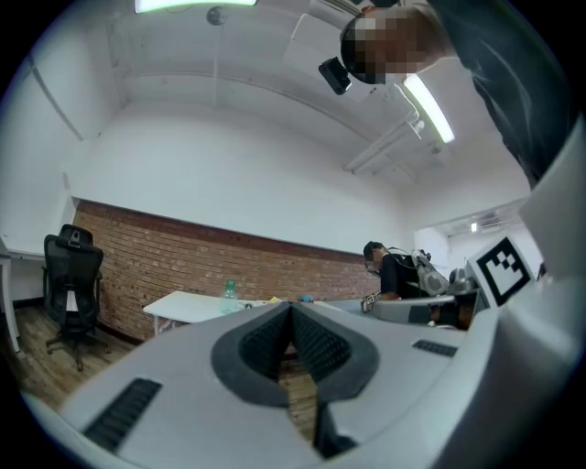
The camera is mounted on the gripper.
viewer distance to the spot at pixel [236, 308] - 0.95 metres
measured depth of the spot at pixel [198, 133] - 1.25 metres
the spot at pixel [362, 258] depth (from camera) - 2.03 metres
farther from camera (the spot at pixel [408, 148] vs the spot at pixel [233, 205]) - The spot at pixel [408, 148]
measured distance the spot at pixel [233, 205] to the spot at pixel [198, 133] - 1.08 metres
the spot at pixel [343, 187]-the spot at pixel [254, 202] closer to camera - The spot at pixel [254, 202]
